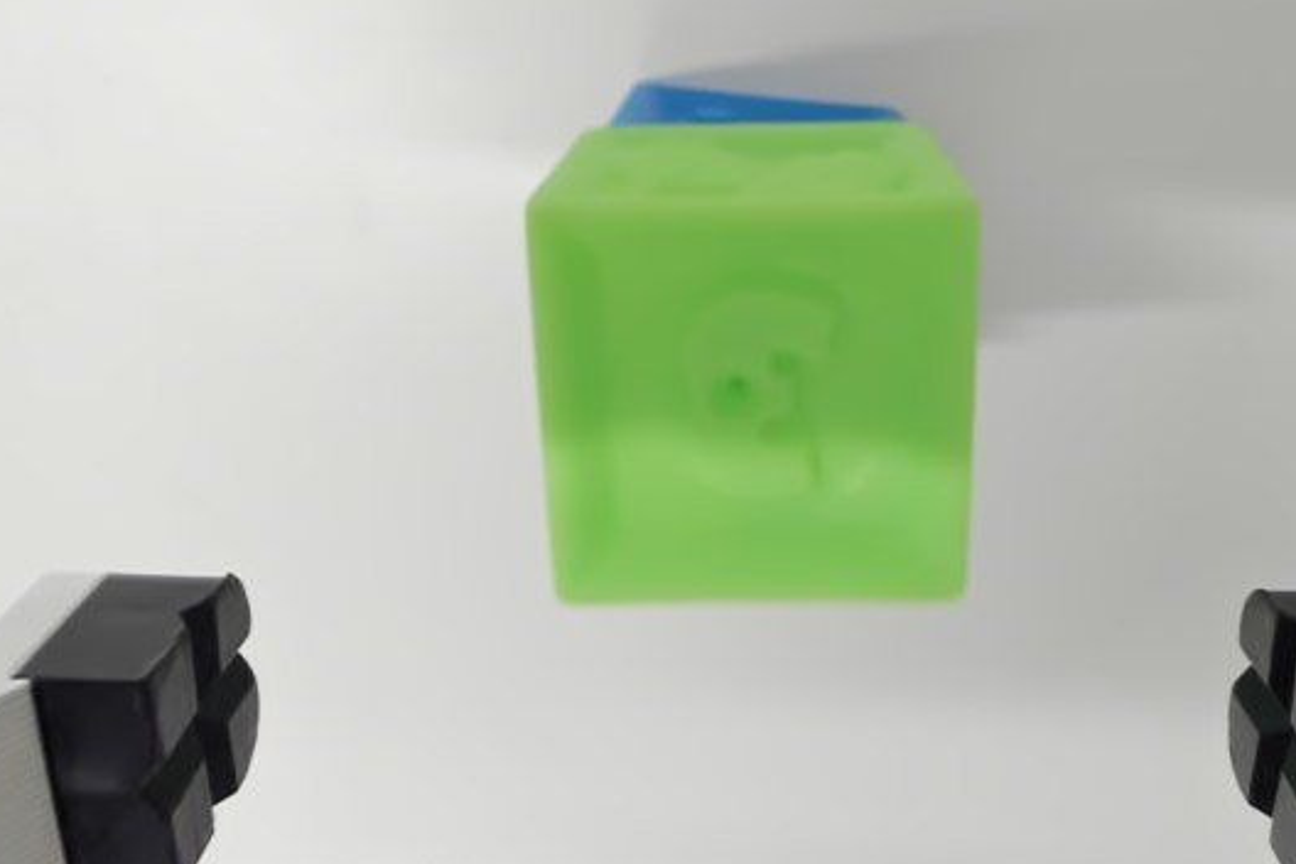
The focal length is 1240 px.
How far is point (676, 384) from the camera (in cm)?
15.6
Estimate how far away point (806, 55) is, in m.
0.247
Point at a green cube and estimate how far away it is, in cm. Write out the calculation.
Pixel: (754, 290)
Endpoints: (539, 363), (974, 360)
Size in the image = sqrt((974 - 539)^2 + (363 - 360)^2) = 435 px
Actual size: about 5.4 cm
Distance from the camera = focal length * actual size / size in the image = 1240 * 5.4 / 435 = 15.4 cm
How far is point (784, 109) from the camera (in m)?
0.246
